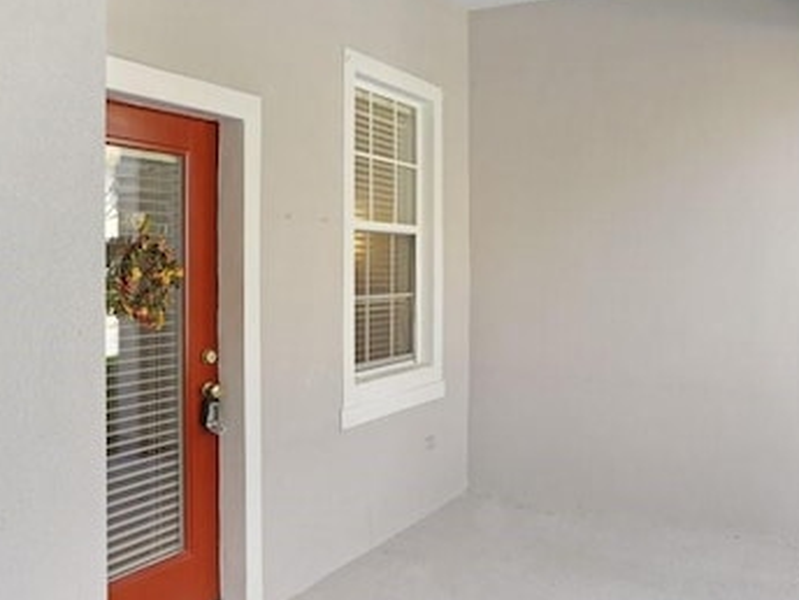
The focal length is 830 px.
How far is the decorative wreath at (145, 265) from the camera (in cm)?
278.3
